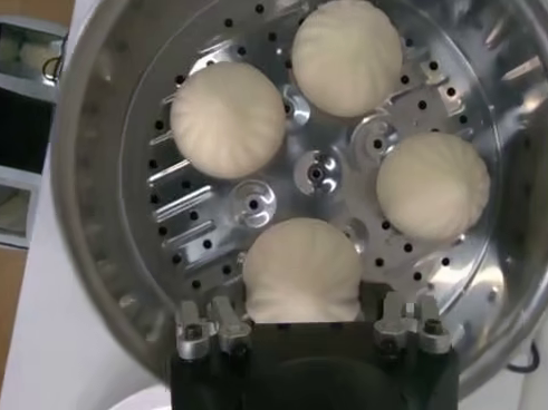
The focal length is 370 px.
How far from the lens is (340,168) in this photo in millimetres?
267

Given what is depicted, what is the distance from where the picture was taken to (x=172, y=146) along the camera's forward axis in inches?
10.59

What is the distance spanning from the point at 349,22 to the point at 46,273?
404 mm

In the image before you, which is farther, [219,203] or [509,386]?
[509,386]

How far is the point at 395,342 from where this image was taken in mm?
148

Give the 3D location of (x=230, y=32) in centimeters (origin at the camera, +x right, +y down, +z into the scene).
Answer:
(-3.1, -12.4, 26.7)

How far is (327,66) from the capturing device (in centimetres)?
22.8

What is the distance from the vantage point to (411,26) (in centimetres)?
26.1

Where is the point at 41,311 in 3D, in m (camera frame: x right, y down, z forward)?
(-0.258, 0.119, 0.418)

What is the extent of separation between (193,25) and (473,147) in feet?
0.692

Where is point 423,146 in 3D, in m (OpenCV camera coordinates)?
(0.097, -0.038, 0.234)

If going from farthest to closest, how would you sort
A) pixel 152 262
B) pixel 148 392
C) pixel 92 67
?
pixel 148 392
pixel 152 262
pixel 92 67

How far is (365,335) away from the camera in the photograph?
0.518 feet

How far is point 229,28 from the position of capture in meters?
0.267

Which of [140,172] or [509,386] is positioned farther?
[509,386]

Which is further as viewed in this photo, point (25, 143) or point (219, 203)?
point (25, 143)

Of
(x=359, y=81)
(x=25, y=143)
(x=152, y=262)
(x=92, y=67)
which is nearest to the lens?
(x=92, y=67)

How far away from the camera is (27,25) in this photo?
942 millimetres

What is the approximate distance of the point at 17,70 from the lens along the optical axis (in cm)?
100.6

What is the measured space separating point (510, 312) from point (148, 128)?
0.262m

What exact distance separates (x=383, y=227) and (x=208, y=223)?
0.424 feet

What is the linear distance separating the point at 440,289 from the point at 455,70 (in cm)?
15.9

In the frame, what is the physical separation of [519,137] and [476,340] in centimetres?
13.2
